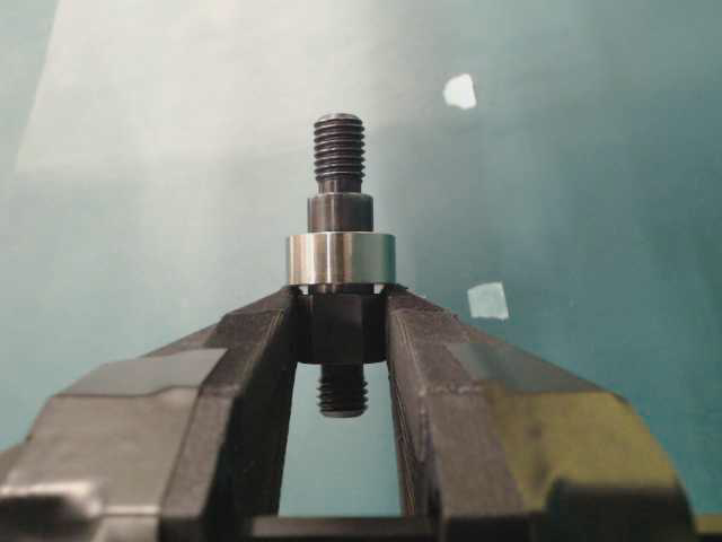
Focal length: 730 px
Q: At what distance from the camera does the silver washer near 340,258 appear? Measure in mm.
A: Close to 156 millimeters.
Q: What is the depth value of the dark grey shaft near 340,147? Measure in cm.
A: Roughly 15.5 centimeters from the viewpoint.
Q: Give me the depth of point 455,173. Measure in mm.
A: About 213 millimeters.
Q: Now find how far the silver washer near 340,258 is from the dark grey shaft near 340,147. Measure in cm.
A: About 2.3 centimeters.
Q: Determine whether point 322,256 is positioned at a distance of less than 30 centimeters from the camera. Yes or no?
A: yes
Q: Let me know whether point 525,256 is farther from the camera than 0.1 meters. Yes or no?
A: yes
